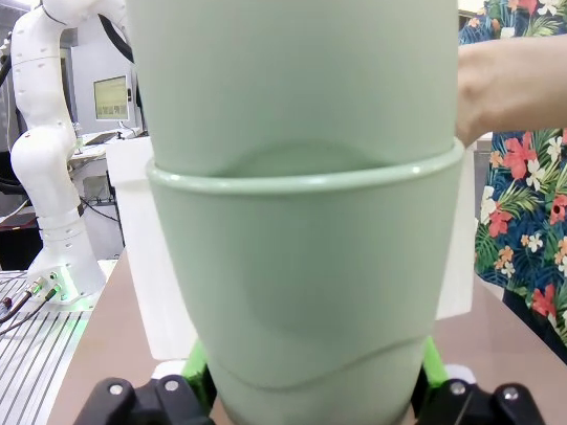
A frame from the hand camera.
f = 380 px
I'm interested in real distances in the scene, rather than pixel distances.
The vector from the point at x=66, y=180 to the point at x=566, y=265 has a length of 93.2 centimeters.
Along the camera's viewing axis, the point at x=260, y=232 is 6.2 centimeters out.
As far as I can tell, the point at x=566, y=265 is 42.9 centimeters from the camera.
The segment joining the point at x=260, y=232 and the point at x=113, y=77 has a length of 324.6 centimeters.
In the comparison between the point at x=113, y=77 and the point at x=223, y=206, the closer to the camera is the point at x=223, y=206.
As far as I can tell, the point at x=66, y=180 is 71.2 centimeters from the camera.
